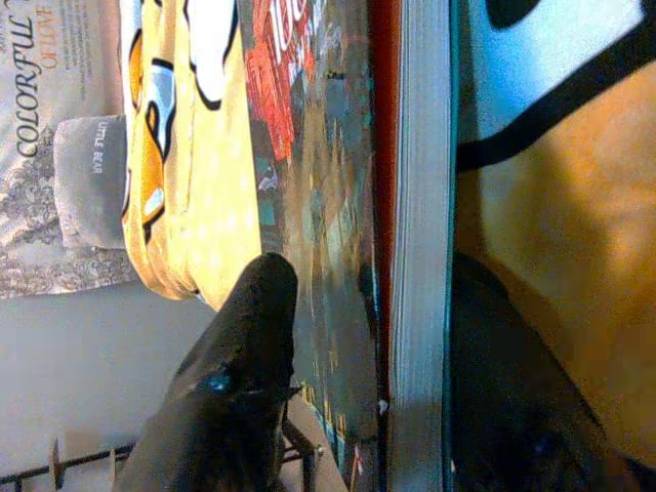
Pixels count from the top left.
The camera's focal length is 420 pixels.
The picture puts the spot at (504, 146) at a depth of 8 cm.
Judging by eye, the spot at (632, 323) is 8 cm from the camera.
The range from the camera to the spot at (432, 68) is 8 cm.
In camera coordinates, the spot at (593, 123) has a depth of 7 cm.
